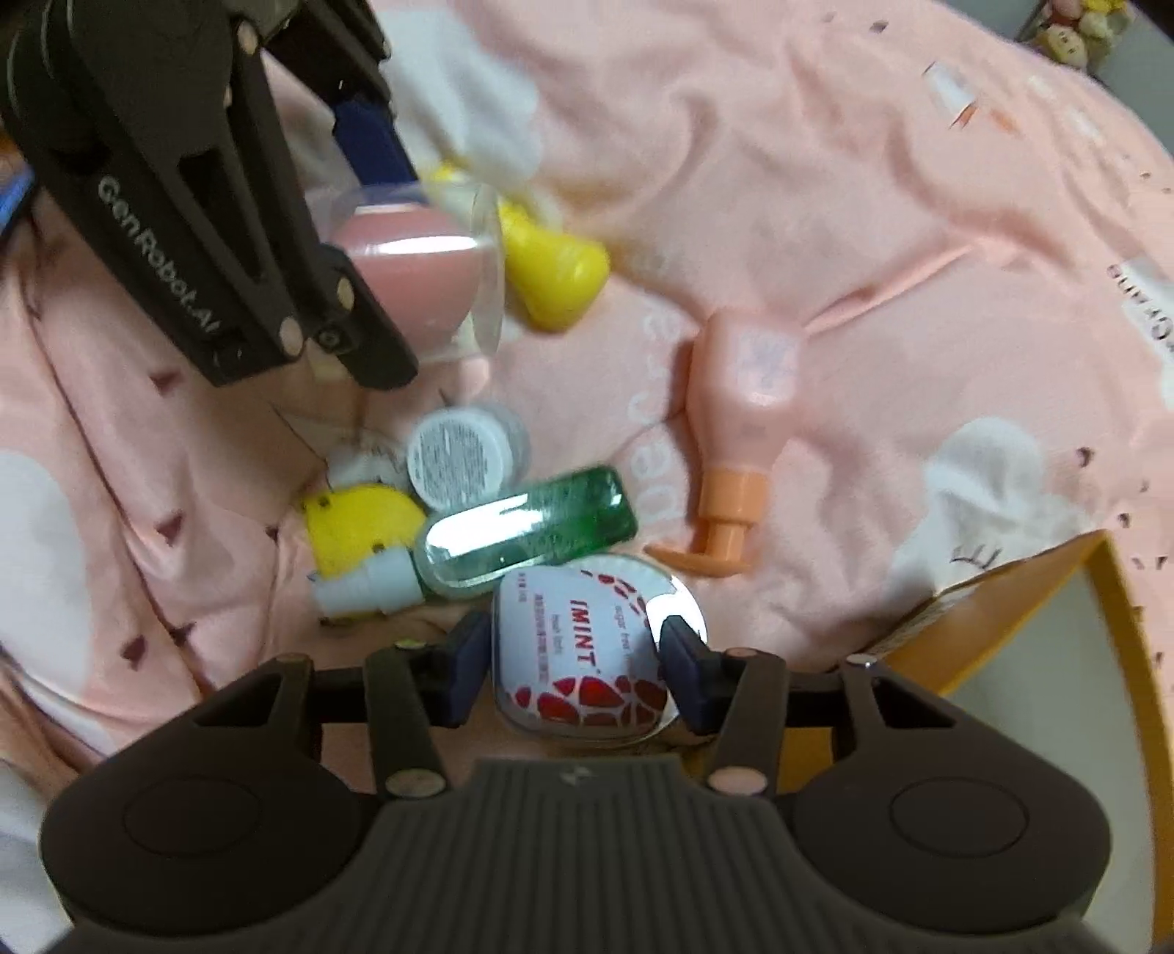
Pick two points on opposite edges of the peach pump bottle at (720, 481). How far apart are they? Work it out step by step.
True size ~ 10.4 cm
Opposite edges: (699, 574), (760, 314)
Size in pixels = sqrt((760 - 699)**2 + (574 - 314)**2) = 267 px
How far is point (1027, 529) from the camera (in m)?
0.20
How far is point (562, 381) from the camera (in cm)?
21.8
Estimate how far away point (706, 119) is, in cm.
19.2
